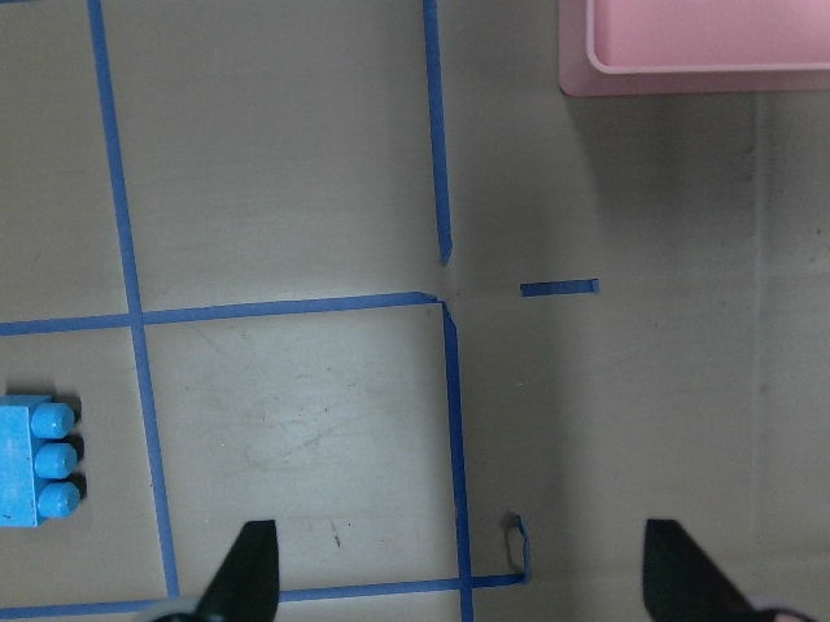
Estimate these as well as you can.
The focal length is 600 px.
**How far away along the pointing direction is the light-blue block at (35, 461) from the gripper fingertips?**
27.8 cm

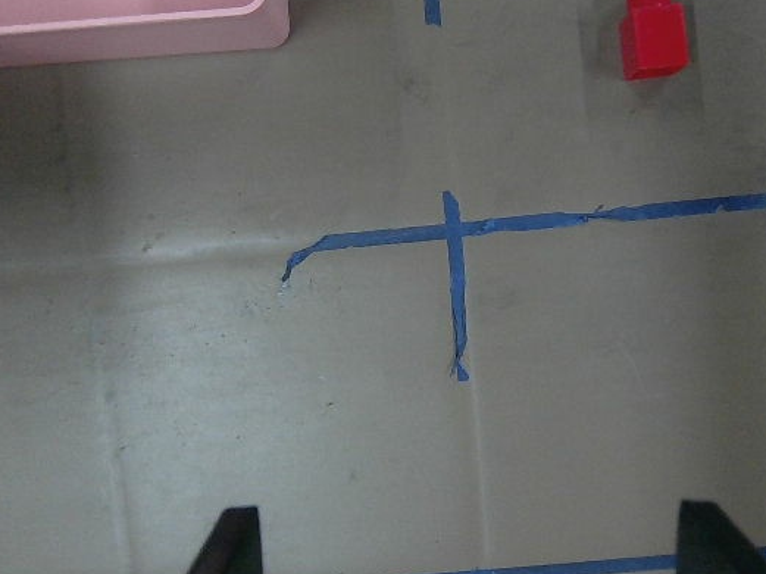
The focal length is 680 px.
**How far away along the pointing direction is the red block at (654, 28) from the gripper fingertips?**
27.6 cm

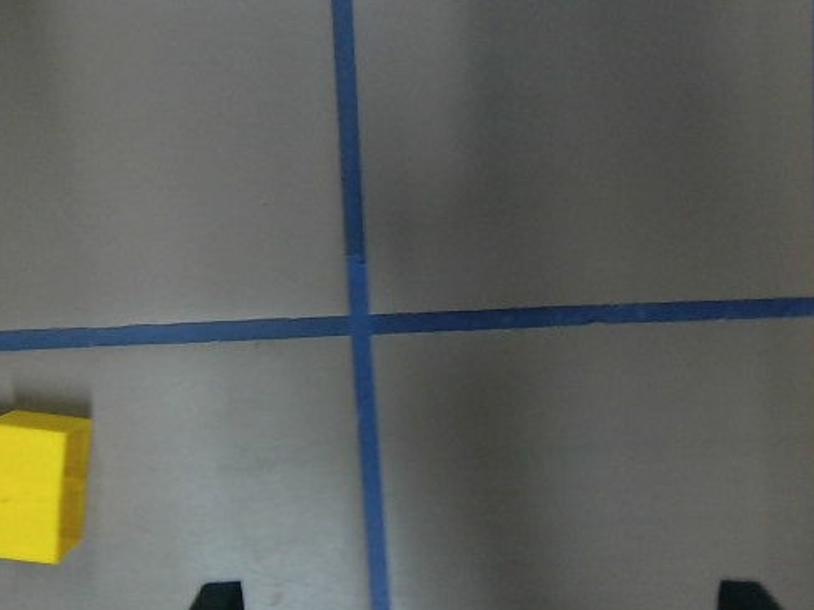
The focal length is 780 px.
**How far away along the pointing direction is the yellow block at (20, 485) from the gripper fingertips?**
18.6 cm

